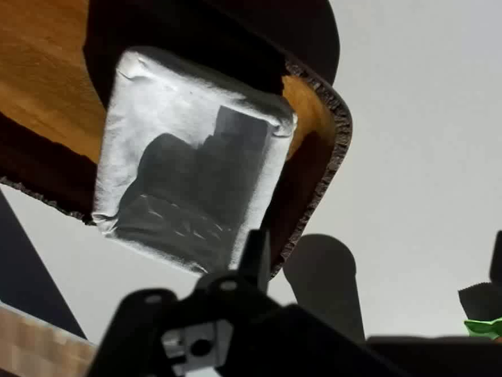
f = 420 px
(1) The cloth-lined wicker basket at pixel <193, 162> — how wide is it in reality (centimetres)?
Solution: About 15.0 cm.
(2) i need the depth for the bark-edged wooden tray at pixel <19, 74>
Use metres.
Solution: About 0.434 m.
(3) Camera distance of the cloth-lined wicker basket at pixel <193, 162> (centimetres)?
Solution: About 42.9 cm.
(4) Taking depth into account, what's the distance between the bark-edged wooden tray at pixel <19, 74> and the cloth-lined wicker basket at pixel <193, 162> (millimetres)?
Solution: About 204 mm.
